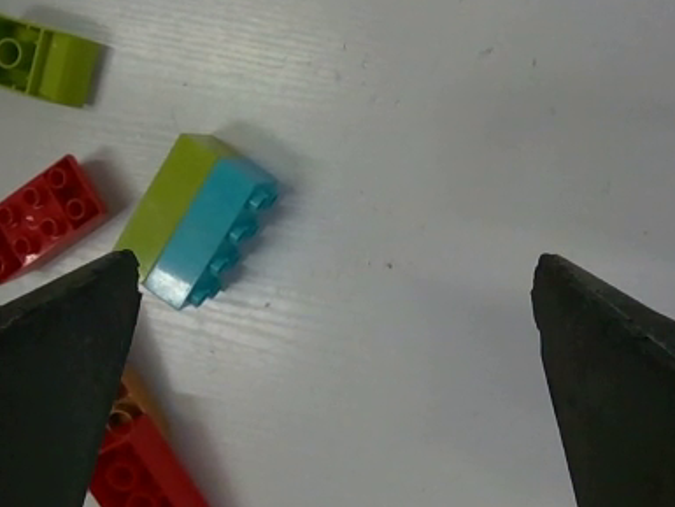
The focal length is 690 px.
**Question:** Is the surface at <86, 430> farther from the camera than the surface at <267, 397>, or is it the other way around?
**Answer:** surface at <267, 397>

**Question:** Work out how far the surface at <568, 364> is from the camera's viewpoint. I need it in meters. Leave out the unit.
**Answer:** 0.126

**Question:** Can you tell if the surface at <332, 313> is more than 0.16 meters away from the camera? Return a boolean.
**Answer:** true

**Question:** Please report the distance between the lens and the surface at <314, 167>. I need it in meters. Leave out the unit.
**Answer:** 0.302

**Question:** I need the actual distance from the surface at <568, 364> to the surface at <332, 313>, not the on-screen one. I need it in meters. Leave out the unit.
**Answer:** 0.190

